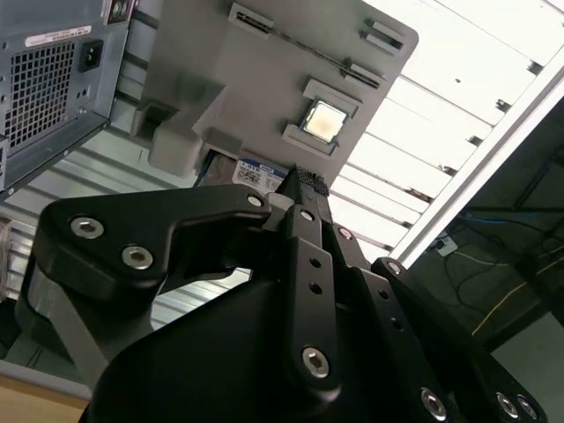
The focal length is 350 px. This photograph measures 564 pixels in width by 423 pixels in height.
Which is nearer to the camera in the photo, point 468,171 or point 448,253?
point 468,171

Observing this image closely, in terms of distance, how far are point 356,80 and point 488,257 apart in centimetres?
147.1

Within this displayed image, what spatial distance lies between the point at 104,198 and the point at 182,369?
4.7cm

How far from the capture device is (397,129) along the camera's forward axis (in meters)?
0.360

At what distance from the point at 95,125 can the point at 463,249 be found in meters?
1.493

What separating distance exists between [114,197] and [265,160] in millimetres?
289

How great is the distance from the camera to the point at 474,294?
160.0 cm

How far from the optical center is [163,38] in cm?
31.7

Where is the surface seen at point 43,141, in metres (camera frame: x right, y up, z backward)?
(-0.190, 0.054, -0.276)

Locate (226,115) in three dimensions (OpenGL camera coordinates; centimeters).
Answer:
(-5.4, 9.3, -35.1)

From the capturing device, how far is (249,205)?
0.113 metres

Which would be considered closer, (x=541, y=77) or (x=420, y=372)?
(x=420, y=372)

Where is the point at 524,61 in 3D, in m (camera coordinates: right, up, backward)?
(0.227, 0.138, -0.321)

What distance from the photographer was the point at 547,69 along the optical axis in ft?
1.057

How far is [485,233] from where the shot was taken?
4.566ft

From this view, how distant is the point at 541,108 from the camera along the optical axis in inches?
13.38

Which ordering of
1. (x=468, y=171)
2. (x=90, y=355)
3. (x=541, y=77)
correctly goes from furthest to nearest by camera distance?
1. (x=468, y=171)
2. (x=541, y=77)
3. (x=90, y=355)

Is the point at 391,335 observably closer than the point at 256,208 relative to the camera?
Yes

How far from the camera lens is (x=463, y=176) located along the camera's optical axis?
384 mm

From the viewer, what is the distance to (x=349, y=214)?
418mm

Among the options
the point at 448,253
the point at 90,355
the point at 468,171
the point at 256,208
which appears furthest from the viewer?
the point at 448,253

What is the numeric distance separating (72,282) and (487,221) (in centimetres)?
151.6

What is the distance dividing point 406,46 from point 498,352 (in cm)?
192.4
